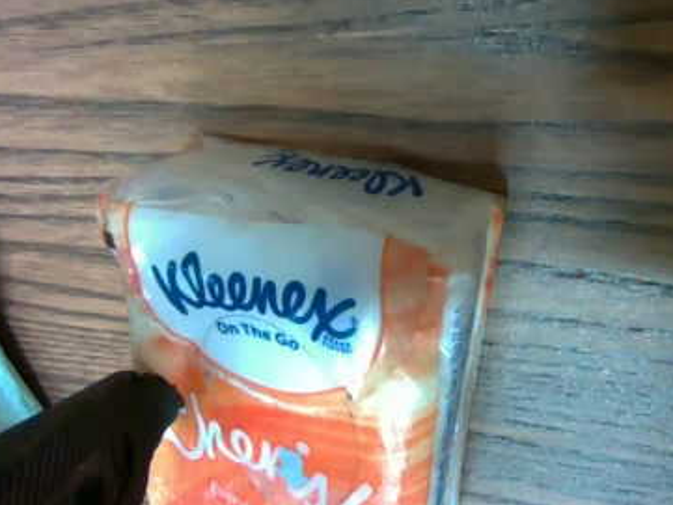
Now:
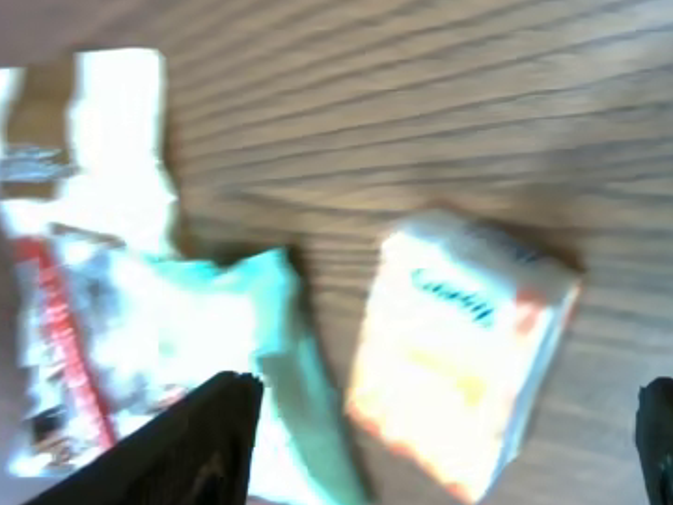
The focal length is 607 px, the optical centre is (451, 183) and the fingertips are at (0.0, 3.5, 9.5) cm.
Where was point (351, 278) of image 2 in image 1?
[58, 229]
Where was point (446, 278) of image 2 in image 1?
[240, 267]
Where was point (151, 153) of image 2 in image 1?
out of view
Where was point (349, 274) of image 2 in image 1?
[53, 222]
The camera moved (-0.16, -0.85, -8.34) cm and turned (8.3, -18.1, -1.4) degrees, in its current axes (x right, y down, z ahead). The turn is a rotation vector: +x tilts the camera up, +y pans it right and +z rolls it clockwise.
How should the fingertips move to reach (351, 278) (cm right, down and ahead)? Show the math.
Match in image 1: (58, 229)
Lens distortion: small
Corrected for the turn = (58, 229) rotated by (-8.3, 18.1, 1.4) degrees = (284, 301)
Shift in x = 284 − 351 = -67 px
Pixels from centre = 284 − 451 = -167 px
Depth = (focal length × move right − pixels from centre × move ahead) / shift = (607 × (-0.16) − (-167) × (-8.34)) / (-67) = (-97.12 − 1392.78) / (-67) = -1489.9 / (-67) = 22.2 cm
Right of the camera = (x − centre x) × depth / focal length = (351 − 451) × 22.2 / 607 = -3.7 cm
Down from the camera = (y − centre y) × depth / focal length = (278 − 183) × 22.2 / 607 = 3.5 cm
From the fingertips = (right, down, depth) − fingertips = (-3.7, 3.5, 22.2) − (0.0, 3.5, 9.5) = (-3.7, 0.0, 12.7) cm
Would closing now pinch that exact spot? no
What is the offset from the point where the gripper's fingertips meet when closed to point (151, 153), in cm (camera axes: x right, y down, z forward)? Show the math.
Match in image 1: out of view, so can't triangulate
Depth by eye ≈ 24.2 cm
Right of the camera = (x − centre x) × depth / focal length = (151 − 451) × 24.2 / 607 = -12.0 cm
Down from the camera = (y − centre y) × depth / focal length = (153 − 183) × 24.2 / 607 = -1.2 cm
From the fingertips = (right, down, depth) − fingertips = (-12.0, -1.2, 24.2) − (0.0, 3.5, 9.5) = (-12.0, -4.7, 14.7) cm
Would closing now pinch that exact spot? no
